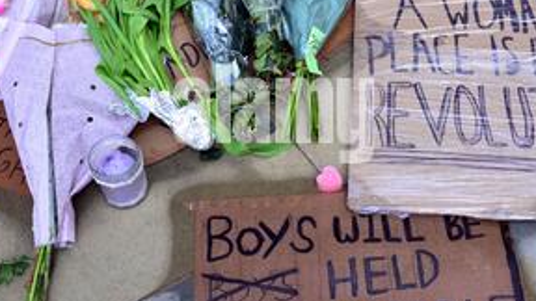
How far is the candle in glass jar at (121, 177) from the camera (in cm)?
199.3
